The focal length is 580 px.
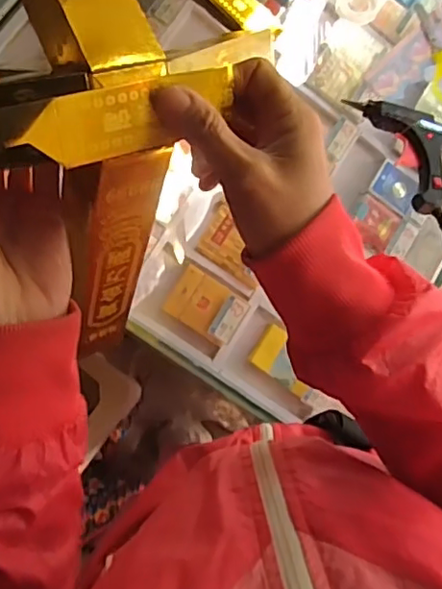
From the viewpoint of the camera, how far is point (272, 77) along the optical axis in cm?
28.8

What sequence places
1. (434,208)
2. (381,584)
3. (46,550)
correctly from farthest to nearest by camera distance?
(434,208) → (46,550) → (381,584)

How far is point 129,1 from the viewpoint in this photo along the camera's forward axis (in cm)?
27.5

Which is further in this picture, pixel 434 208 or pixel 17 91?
pixel 434 208

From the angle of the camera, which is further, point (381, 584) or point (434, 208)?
point (434, 208)

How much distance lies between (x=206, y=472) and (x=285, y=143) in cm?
19.0

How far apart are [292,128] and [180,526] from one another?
202 millimetres

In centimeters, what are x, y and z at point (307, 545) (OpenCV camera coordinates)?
(3.6, 10.5, 26.8)

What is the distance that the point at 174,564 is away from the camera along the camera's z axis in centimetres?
26.5

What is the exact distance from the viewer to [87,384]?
3.020ft

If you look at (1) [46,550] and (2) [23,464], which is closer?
(2) [23,464]

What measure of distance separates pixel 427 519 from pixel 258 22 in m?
0.506

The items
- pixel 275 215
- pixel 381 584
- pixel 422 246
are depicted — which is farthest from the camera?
pixel 422 246

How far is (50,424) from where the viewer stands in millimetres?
297

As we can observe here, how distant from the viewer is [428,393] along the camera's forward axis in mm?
289

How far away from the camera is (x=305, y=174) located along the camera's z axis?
277 millimetres

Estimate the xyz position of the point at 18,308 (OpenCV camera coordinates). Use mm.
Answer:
(-101, 6, 286)

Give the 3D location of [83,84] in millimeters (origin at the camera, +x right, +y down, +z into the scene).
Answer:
(-65, -99, 257)

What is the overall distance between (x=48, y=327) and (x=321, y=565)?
163mm

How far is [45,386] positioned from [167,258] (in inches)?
16.21

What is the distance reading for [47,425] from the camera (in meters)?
0.296

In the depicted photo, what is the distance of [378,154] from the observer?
749 mm

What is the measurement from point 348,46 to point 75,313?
23.96 inches
